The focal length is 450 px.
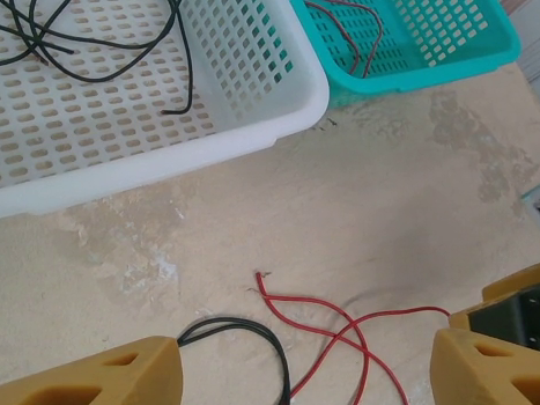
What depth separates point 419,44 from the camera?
0.514m

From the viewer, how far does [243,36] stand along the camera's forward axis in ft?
1.160

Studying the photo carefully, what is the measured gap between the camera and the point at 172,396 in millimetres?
92

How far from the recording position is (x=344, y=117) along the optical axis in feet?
1.488

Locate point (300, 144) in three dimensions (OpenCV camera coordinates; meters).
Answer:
(0.028, -0.055, 0.420)

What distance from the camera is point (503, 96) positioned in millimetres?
579

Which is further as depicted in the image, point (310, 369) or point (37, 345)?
point (310, 369)

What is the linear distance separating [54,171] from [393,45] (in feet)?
1.276

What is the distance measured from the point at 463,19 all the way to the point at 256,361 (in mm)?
408

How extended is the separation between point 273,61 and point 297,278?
173 millimetres

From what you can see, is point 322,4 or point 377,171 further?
point 322,4

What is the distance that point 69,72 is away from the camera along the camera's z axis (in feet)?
1.118

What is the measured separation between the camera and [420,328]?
40.4 centimetres

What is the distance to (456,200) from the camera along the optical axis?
476 mm

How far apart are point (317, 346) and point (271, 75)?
0.215m

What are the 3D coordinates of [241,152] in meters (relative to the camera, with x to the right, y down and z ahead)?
(-0.017, -0.030, 0.272)

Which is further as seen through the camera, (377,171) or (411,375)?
(377,171)

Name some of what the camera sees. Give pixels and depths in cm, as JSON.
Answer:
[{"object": "white basket", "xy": [106, 144], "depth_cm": 34.2}]
